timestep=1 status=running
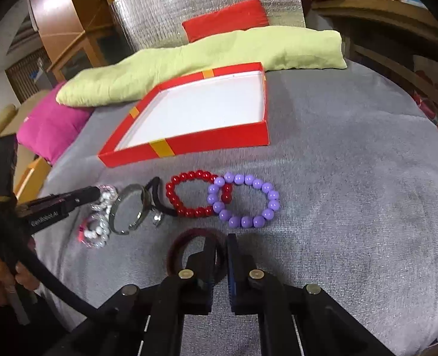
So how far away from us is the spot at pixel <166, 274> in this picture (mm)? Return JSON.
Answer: {"value_mm": 132}
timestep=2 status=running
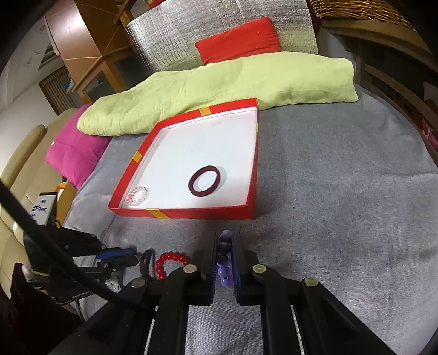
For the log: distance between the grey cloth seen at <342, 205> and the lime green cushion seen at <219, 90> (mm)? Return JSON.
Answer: {"value_mm": 353}
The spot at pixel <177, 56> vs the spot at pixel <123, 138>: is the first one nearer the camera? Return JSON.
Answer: {"value": false}
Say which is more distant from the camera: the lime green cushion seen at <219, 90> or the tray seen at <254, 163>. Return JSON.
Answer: {"value": "lime green cushion"}
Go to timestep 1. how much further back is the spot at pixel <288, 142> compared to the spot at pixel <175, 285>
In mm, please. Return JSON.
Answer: {"value_mm": 129}
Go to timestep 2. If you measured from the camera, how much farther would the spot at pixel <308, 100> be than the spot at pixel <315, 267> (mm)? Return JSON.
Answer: {"value_mm": 156}
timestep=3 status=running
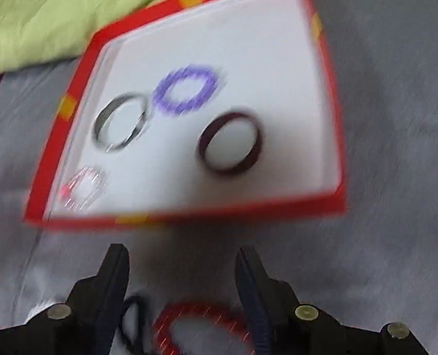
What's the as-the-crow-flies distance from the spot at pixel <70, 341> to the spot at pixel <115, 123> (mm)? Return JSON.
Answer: {"value_mm": 246}
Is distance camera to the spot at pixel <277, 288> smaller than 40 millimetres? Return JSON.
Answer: {"value": false}
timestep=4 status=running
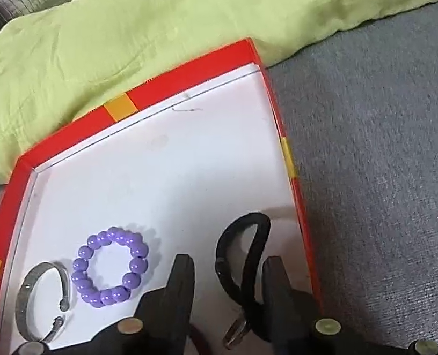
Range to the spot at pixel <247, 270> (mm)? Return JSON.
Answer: {"value_mm": 145}
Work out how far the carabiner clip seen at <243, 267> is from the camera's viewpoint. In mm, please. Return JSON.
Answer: {"value_mm": 151}
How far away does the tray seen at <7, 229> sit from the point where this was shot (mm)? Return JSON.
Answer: {"value_mm": 264}
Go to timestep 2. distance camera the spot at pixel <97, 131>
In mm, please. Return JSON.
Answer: {"value_mm": 433}
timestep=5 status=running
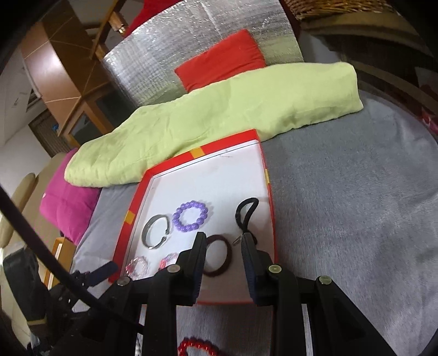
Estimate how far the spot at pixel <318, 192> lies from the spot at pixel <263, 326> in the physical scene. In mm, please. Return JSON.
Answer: {"value_mm": 164}
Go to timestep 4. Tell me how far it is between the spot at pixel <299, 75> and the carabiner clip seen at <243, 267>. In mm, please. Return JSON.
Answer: {"value_mm": 147}
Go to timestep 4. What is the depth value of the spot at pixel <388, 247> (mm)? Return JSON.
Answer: {"value_mm": 132}
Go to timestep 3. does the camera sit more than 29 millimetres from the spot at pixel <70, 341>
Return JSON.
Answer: {"value": true}
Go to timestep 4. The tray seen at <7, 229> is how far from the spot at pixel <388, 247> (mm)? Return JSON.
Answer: {"value_mm": 307}
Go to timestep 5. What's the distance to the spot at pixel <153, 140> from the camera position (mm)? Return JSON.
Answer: {"value_mm": 341}
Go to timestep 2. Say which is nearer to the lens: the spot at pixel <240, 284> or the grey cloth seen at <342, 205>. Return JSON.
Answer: {"value": "spot at pixel <240, 284>"}
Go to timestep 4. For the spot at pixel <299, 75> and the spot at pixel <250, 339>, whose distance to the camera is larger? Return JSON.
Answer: {"value": "spot at pixel <299, 75>"}
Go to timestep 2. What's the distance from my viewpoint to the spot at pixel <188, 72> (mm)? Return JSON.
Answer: {"value_mm": 538}
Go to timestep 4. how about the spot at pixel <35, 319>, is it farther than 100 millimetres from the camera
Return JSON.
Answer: {"value": true}
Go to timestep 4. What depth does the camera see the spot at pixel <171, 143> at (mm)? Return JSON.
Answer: {"value_mm": 234}
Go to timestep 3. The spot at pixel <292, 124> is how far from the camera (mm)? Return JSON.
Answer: {"value_mm": 208}
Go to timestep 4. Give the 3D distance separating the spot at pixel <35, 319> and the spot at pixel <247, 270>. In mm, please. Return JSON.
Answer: {"value_mm": 167}
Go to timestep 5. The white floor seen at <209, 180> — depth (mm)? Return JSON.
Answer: {"value_mm": 280}
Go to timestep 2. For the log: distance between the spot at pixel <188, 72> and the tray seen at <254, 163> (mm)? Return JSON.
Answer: {"value_mm": 581}
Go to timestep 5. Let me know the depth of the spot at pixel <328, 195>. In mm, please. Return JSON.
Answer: {"value_mm": 177}
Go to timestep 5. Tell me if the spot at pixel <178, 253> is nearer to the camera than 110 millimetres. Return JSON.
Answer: {"value": false}
